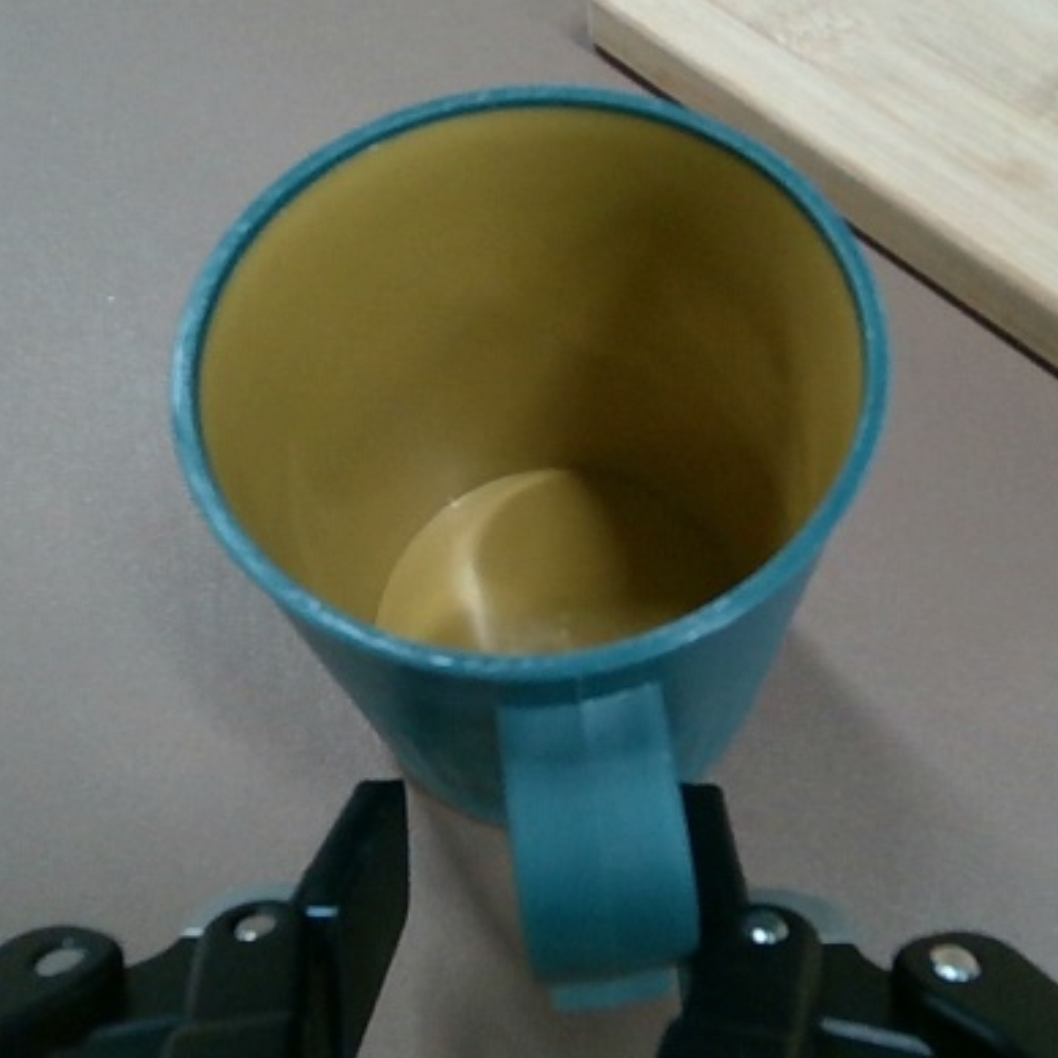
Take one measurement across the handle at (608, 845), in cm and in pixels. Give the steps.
Real size ≈ 1.8 cm
Edges: (511, 860), (686, 834)
Size in the image = sqrt((686 - 511)^2 + (860 - 834)^2) = 177 px
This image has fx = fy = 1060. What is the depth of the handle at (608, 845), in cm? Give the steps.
Depth = focal length * real size / size in the image = 1060 * 1.8 / 177 = 10.8 cm
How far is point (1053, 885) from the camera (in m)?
0.181
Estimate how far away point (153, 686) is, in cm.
20.2
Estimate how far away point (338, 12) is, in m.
0.303
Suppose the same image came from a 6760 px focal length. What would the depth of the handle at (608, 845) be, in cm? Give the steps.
Depth = focal length * real size / size in the image = 6760 * 1.8 / 177 = 68.7 cm
